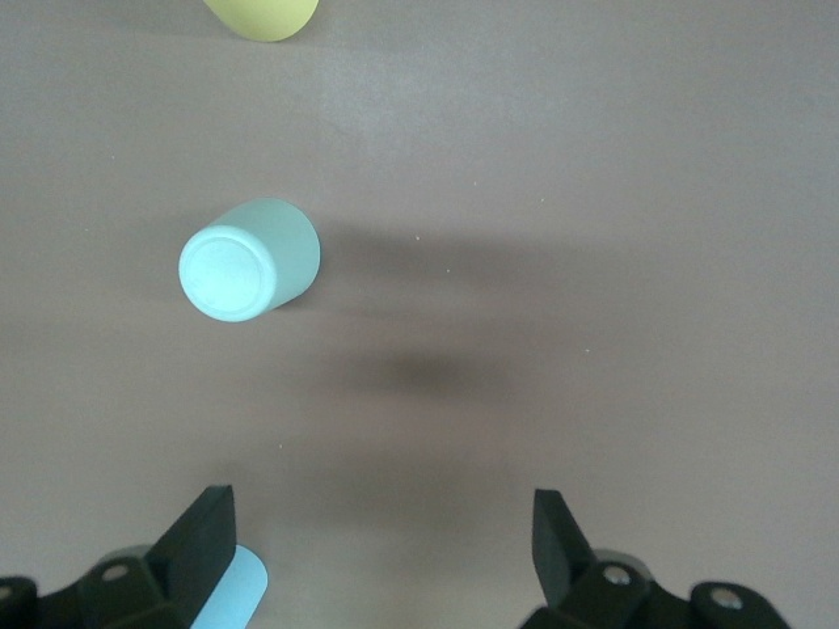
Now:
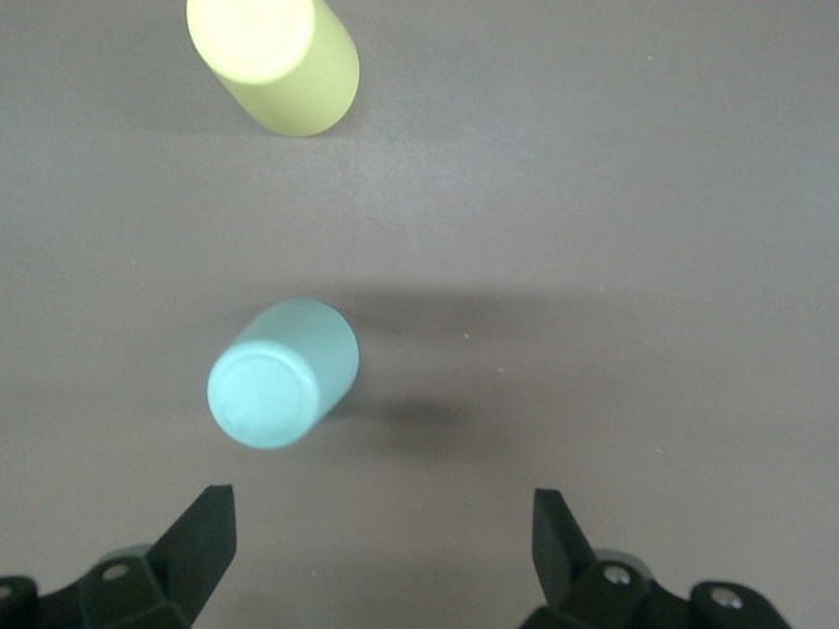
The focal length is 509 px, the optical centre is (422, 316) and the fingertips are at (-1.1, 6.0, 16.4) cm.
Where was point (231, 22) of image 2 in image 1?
out of view
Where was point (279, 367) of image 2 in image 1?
[242, 251]
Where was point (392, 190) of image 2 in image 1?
[352, 98]
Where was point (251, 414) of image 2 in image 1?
[216, 290]
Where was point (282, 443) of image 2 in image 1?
[244, 317]
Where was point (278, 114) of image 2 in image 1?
[245, 18]
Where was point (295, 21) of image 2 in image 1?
out of view
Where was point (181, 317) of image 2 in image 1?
[159, 211]
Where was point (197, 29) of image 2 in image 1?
out of view
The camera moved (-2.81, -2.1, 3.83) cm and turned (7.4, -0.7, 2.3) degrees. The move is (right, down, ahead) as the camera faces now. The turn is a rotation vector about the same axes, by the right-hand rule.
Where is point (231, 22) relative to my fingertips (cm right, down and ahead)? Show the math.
In image 1: out of view, so can't triangulate
Depth by eye ≈ 21.8 cm
Right of the camera ≈ -8.3 cm
Down from the camera ≈ -12.7 cm
Offset = (right, down, depth) - fingertips = (-8.3, -12.7, 21.8) - (-1.1, 6.0, 16.4) = (-7.2, -18.7, 5.4) cm
Between the fingers? no
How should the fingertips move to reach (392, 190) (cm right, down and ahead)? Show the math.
In image 1: (352, 98)
Lens distortion: small
Corrected for the turn = (352, 98) rotated by (-7.4, 0.7, -2.3) degrees = (354, 175)
Disparity in x = 354 - 392 = -38 px
Pixels from centre = 354 - 422 = -68 px
Depth = (focal length · move right - pixels from centre · move ahead) / disparity = (509 · (-2.81) - (-68) · 3.83) / (-38) = (-1430.29 - (-260.44)) / (-38) = -1169.85 / (-38) = 30.8 cm
Right of the camera = (x - centre x) · depth / focal length = (392 - 422) · 30.8 / 509 = -1.8 cm
Down from the camera = (y - centre y) · depth / focal length = (190 - 316) · 30.8 / 509 = -7.6 cm
Offset = (right, down, depth) - fingertips = (-1.8, -7.6, 30.8) - (-1.1, 6.0, 16.4) = (-0.7, -13.6, 14.4) cm
Between the fingers? no
